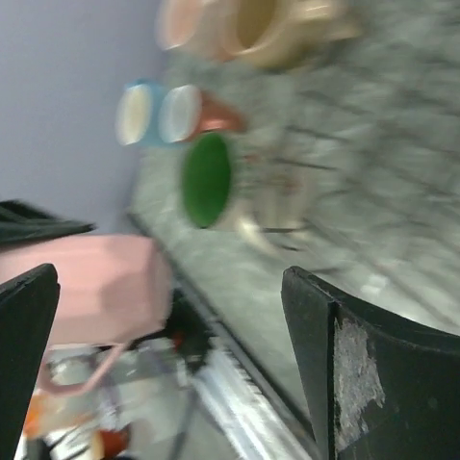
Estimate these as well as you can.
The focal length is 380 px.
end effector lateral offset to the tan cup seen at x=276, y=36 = Right: 8.6 cm.
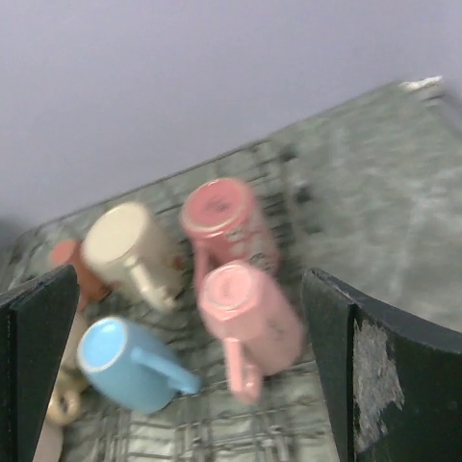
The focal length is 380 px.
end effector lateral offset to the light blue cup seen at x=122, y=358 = Left: 7.5 cm.
